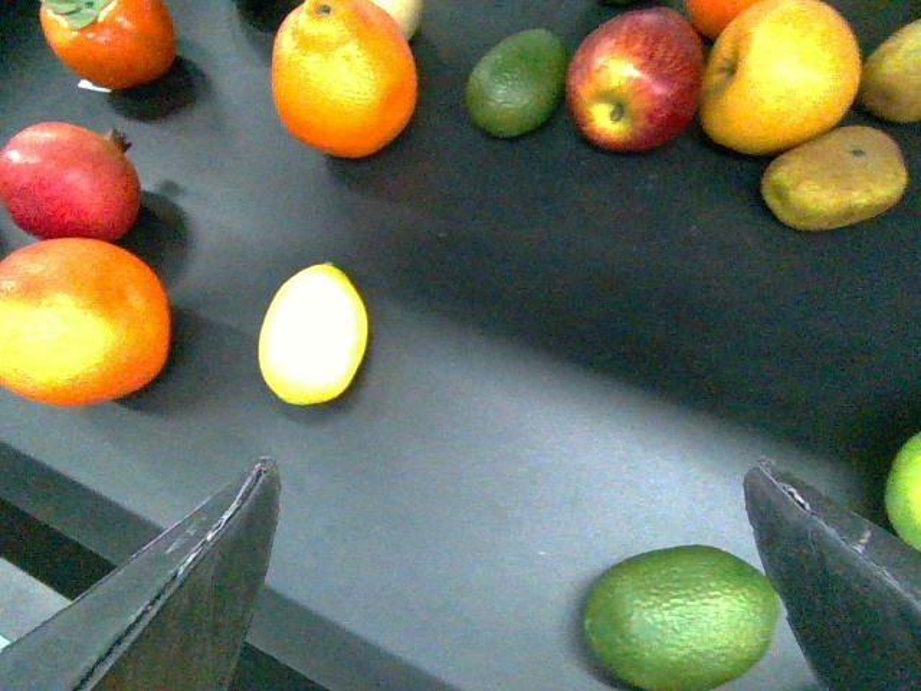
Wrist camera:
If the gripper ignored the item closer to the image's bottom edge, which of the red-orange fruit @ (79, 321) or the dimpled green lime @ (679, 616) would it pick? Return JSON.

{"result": "the red-orange fruit"}

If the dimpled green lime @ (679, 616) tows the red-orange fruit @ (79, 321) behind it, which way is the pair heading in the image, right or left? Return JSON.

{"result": "right"}

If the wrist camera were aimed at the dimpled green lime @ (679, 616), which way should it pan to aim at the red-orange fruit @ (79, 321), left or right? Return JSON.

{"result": "left"}

